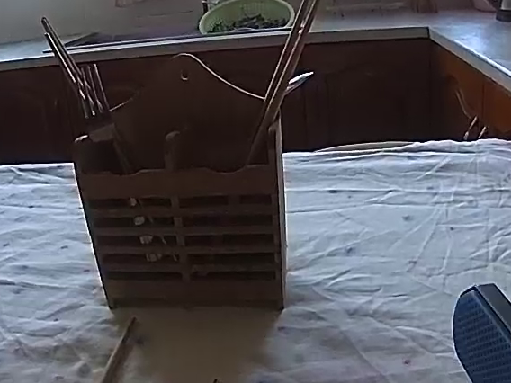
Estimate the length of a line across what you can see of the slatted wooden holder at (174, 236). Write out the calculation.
Physical span ~ 14.5 cm
Edges: (88, 229), (284, 216)
Span in pixels = sqrt((284 - 88)**2 + (229 - 216)**2) = 196 px
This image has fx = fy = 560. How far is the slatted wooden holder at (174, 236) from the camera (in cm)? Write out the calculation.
Depth = focal length * physical span / span in pixels = 560 * 14.5 / 196 = 41.4 cm
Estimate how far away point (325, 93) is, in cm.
152.0
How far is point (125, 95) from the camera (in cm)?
161.2
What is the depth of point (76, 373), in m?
0.341
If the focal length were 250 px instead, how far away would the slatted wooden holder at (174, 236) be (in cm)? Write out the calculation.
Depth = focal length * physical span / span in pixels = 250 * 14.5 / 196 = 18.5 cm
